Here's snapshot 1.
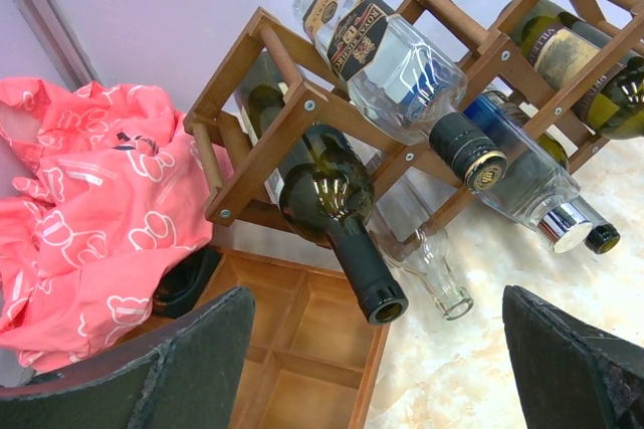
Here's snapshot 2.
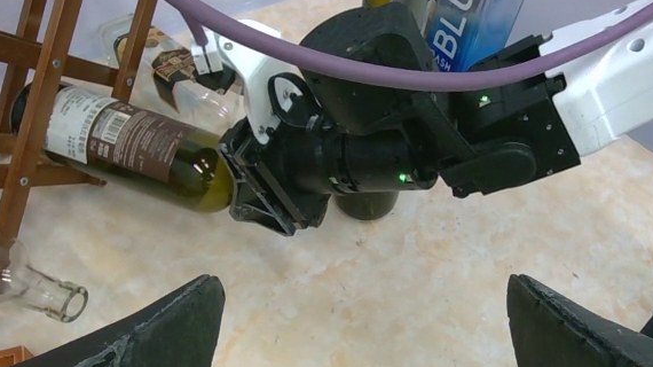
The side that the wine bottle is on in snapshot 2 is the left.
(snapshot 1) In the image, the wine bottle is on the right.
